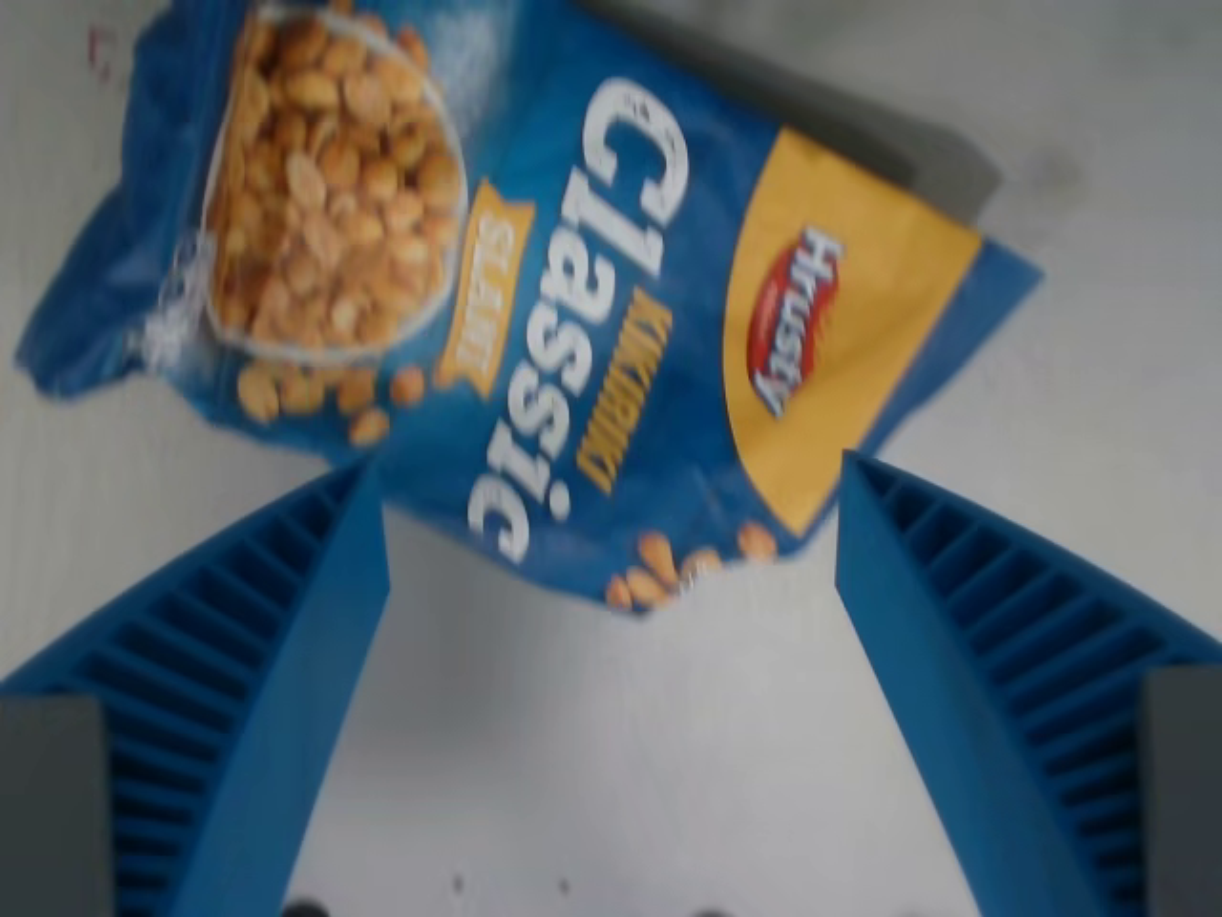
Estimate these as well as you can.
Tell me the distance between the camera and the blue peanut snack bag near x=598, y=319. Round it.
approx. 30 cm
